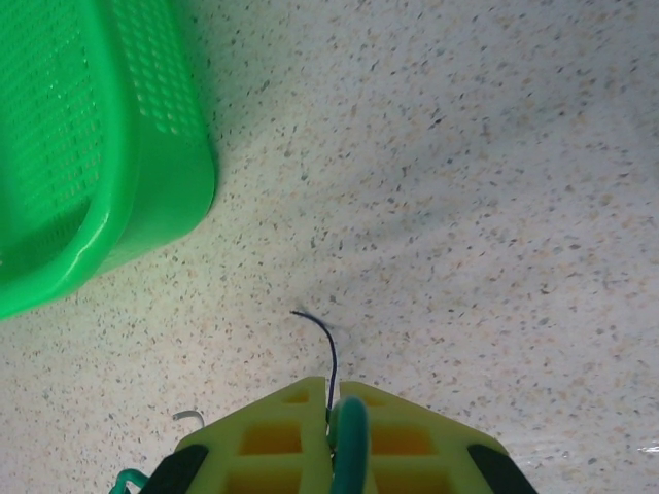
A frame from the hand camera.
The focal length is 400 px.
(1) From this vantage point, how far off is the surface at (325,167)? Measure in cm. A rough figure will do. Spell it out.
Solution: twenty-one centimetres
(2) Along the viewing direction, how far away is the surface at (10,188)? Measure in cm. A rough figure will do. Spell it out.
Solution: thirty-two centimetres
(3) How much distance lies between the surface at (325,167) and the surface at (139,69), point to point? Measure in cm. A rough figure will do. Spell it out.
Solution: ten centimetres
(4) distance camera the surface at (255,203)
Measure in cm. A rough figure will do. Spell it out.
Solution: twenty-three centimetres
